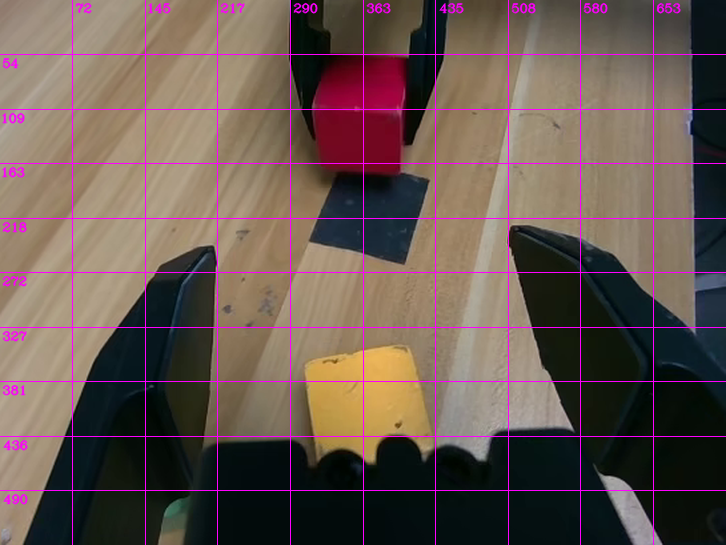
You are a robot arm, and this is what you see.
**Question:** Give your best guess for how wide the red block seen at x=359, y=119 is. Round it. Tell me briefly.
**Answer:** Approximately 4 centimetres.

